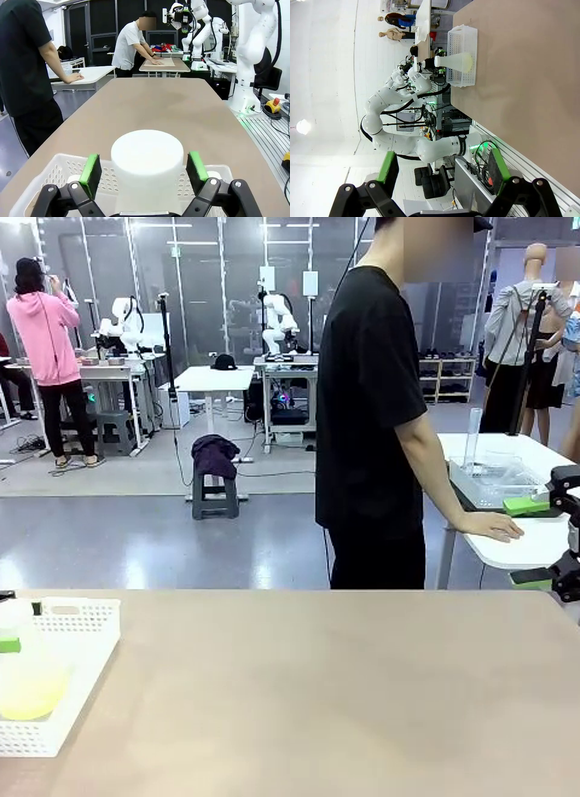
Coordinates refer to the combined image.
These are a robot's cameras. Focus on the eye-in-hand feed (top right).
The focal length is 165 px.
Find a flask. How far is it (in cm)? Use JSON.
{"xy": [461, 61], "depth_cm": 73.7}
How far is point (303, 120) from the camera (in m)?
3.477
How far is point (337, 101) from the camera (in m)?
3.661
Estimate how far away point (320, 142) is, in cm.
379.9
